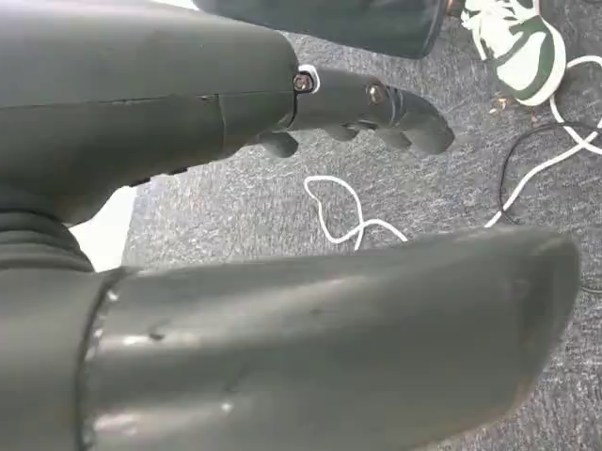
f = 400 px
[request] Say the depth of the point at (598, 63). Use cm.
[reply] 47.1 cm
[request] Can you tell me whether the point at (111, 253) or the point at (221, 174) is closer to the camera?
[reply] the point at (221, 174)
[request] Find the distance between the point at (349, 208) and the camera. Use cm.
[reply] 78.2 cm
